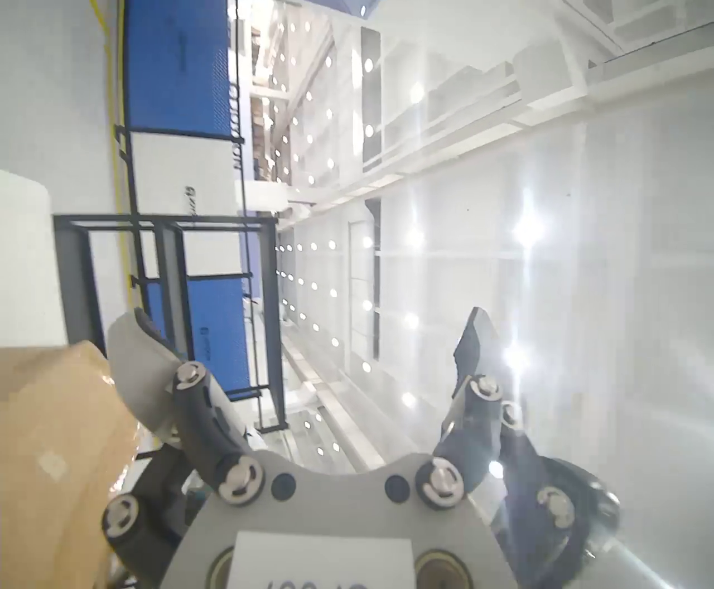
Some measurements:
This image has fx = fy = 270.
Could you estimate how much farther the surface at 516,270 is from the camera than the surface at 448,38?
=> 4 feet
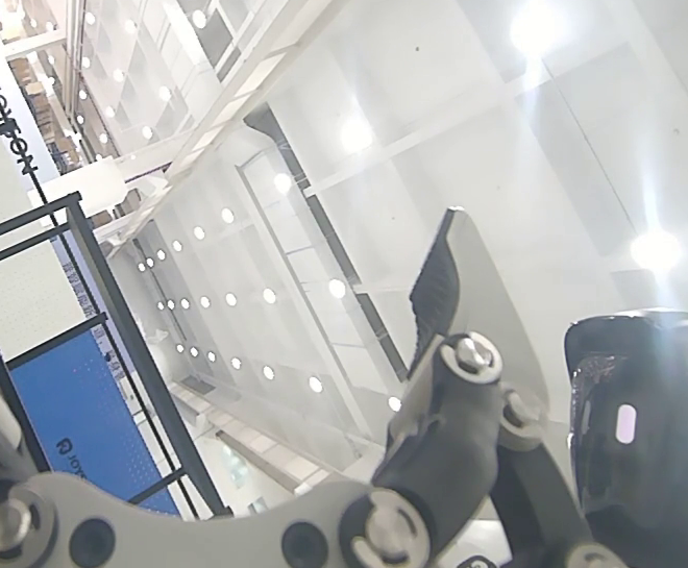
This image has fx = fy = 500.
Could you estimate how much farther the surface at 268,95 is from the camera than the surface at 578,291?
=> 3 feet
